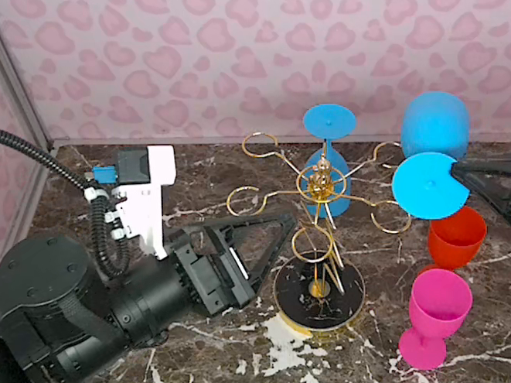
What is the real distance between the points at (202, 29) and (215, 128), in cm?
23.9
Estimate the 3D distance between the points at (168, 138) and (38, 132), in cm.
27.0
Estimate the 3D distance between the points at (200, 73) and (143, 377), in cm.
57.2
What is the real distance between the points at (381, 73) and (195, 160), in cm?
41.8
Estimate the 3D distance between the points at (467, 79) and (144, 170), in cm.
86.9
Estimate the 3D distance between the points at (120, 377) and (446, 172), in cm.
62.1
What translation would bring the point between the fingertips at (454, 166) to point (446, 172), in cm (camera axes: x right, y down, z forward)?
-0.7, 0.6, 0.3
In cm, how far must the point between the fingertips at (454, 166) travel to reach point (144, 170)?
29.3
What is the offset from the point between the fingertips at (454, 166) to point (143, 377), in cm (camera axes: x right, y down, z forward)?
-38.8, 31.5, 34.4
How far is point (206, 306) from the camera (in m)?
0.433
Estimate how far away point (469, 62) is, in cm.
112.9
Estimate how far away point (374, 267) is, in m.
1.033
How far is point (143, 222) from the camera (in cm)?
45.7
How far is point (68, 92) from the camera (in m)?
1.179
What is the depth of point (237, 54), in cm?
111.0
